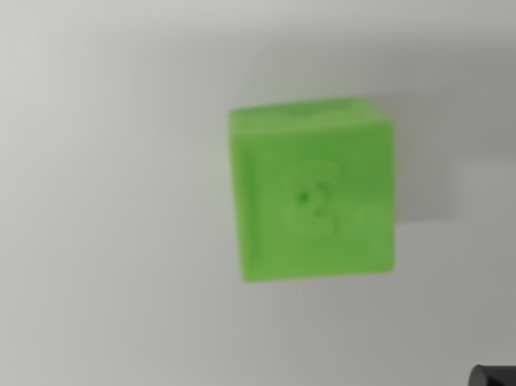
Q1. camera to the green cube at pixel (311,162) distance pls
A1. From the lens, the green cube at pixel (311,162) is about 22.5 centimetres away.

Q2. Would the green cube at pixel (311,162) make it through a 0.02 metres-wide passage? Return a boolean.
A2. false

